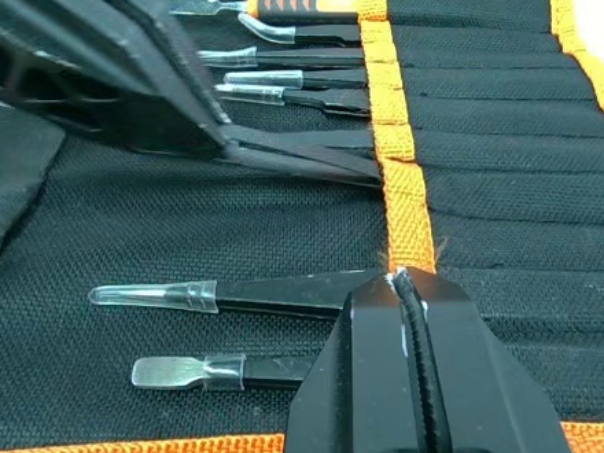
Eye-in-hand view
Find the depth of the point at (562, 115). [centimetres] 15.1 centimetres
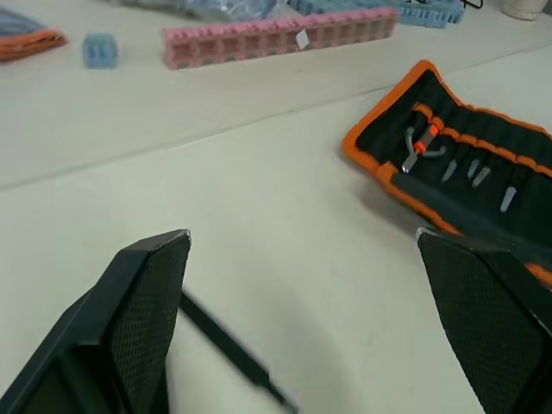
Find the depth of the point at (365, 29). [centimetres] 41.2 centimetres
